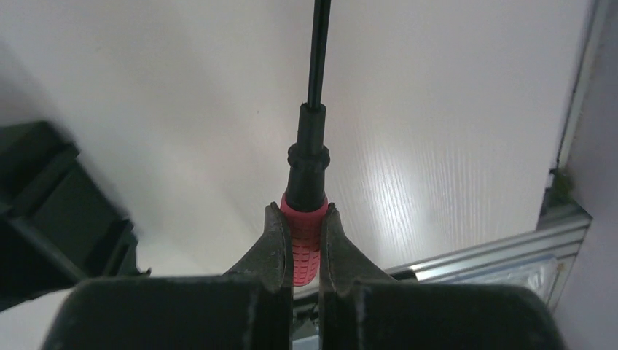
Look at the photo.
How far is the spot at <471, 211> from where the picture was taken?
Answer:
36.0 centimeters.
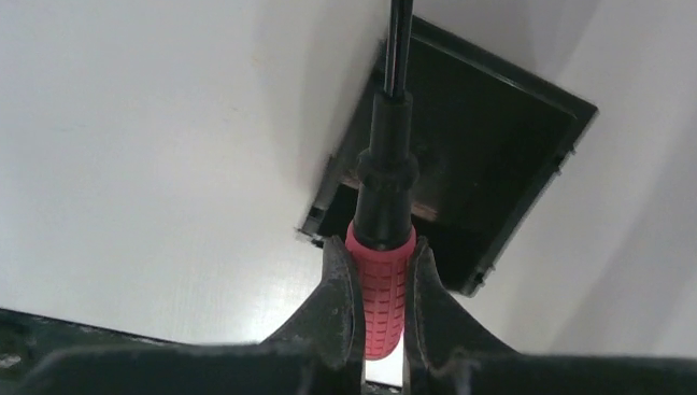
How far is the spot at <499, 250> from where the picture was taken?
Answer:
28.4 centimeters.
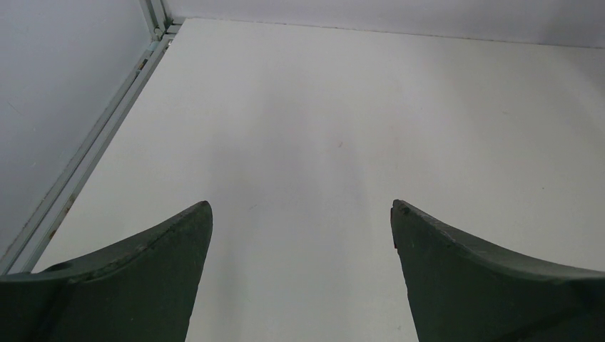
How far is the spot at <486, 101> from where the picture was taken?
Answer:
39.0 centimeters.
